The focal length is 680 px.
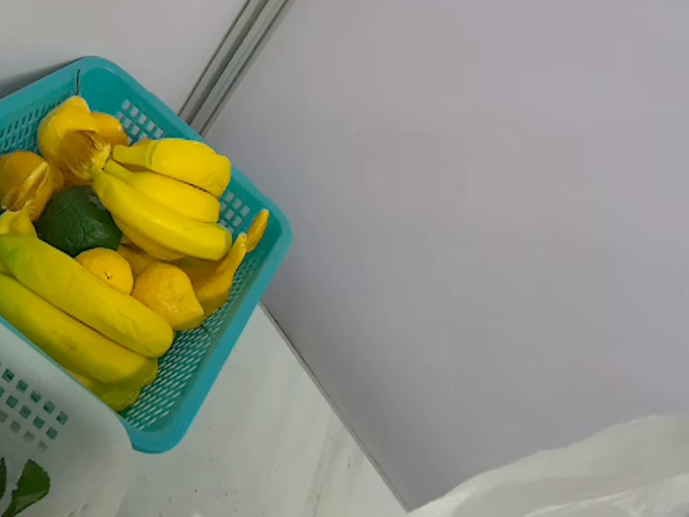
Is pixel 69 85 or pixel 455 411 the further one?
pixel 455 411

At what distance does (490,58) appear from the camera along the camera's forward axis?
687 millimetres

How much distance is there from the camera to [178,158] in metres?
0.56

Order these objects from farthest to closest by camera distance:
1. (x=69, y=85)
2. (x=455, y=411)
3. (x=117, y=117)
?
(x=455, y=411) > (x=117, y=117) > (x=69, y=85)

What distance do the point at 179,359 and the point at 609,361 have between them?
0.39 metres

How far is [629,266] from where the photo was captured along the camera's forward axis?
0.66 meters

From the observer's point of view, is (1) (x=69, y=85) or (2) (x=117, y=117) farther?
(2) (x=117, y=117)

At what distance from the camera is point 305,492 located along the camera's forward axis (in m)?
0.64

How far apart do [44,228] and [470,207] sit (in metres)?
0.41

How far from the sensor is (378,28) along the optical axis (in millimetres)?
733

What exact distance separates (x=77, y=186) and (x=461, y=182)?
37.2cm

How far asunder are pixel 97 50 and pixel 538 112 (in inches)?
16.39

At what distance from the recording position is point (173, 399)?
474 mm

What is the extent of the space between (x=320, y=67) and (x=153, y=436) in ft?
1.54

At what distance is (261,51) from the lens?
0.80 meters

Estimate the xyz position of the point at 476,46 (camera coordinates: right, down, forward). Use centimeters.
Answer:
(11.3, -18.2, 69.1)

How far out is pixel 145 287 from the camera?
54.4 centimetres

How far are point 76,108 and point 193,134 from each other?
0.13 metres

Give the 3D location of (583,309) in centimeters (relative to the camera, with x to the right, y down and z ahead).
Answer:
(20.9, 4.7, 68.4)

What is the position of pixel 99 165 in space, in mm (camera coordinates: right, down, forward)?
(-203, -71, 539)

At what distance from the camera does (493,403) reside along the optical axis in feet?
2.42

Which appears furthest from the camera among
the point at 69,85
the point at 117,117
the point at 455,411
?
the point at 455,411
